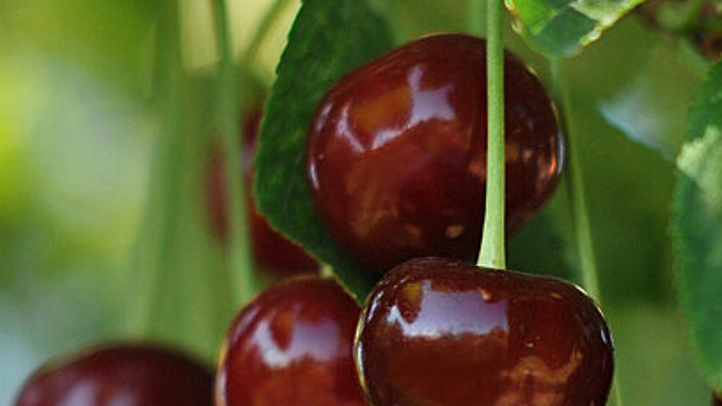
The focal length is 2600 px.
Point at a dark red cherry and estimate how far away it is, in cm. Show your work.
Pixel: (426, 151)
Edges: (314, 197), (549, 100)
Apparent size = sqrt((549 - 314)**2 + (197 - 100)**2) = 254 px
Physical size ~ 2.2 cm
Distance = focal length * physical size / apparent size = 2600 * 2.2 / 254 = 22.5 cm
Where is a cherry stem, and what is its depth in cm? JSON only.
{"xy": [495, 59], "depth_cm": 21.8}
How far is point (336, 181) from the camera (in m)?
0.226
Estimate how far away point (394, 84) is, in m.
0.226
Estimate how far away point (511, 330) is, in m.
0.208
